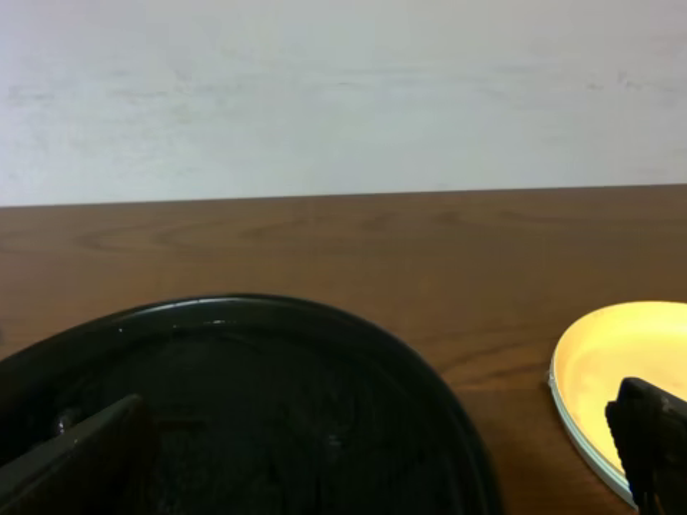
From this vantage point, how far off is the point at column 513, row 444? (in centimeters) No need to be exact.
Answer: 28 cm
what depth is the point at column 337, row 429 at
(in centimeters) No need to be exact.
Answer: 29 cm
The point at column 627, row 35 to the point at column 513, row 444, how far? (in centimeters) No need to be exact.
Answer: 48 cm
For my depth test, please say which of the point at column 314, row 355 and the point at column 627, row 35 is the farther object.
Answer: The point at column 627, row 35
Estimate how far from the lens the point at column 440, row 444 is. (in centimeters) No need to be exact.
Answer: 27 cm
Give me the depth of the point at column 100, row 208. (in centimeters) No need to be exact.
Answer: 62 cm
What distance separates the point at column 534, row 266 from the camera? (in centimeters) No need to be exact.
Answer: 44 cm
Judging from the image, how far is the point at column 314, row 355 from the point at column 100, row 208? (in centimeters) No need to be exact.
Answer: 42 cm
